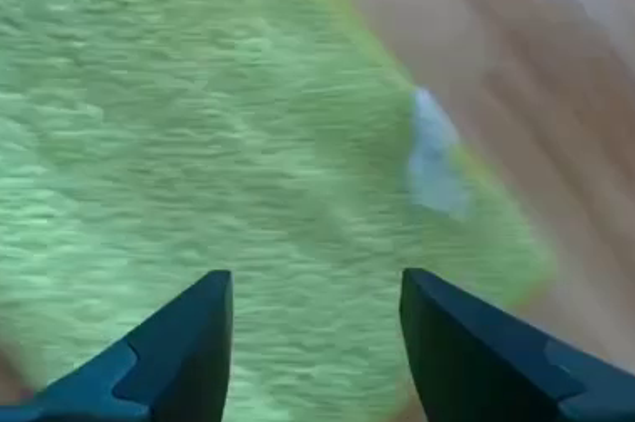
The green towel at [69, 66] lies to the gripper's left.
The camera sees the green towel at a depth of 16 centimeters.
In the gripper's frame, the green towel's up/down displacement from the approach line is 4 centimeters up.
